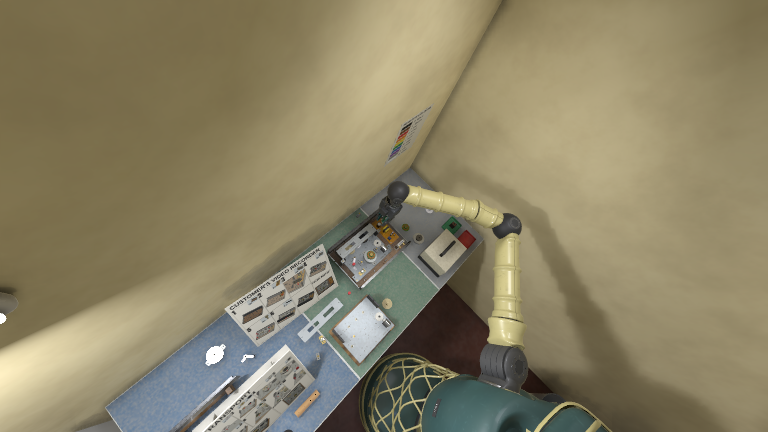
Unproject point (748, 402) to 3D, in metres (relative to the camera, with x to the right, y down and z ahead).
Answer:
(1.472, 0.753, 1.244)

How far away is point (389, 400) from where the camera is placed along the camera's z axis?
1.828 meters

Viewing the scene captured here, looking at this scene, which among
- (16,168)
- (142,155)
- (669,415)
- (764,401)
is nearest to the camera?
(16,168)

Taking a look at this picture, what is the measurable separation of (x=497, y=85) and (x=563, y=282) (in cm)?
103.5

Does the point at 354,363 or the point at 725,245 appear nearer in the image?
the point at 725,245

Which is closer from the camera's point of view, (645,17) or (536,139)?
(645,17)

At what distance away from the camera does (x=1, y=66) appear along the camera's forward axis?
11.08 inches

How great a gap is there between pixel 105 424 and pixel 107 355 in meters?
0.709

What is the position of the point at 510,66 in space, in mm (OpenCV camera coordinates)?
(459, -543, 1118)

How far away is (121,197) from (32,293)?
0.721 feet

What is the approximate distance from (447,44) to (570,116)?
505 millimetres

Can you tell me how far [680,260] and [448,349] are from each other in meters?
1.525

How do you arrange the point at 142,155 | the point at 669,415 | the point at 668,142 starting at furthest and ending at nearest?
the point at 669,415 > the point at 668,142 > the point at 142,155

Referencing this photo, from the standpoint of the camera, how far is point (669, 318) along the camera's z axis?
1269 mm

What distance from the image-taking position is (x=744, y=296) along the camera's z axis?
40.47 inches

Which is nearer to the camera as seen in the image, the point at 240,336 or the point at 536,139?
the point at 536,139

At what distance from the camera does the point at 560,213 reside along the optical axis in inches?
52.62

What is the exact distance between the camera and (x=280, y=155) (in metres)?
0.732

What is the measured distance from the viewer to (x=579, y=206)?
1254 millimetres

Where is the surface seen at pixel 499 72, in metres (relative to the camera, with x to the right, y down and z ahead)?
(0.435, -0.540, 1.159)

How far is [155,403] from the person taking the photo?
114.6 cm

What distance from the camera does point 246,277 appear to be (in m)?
1.204

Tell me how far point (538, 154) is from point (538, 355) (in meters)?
1.572
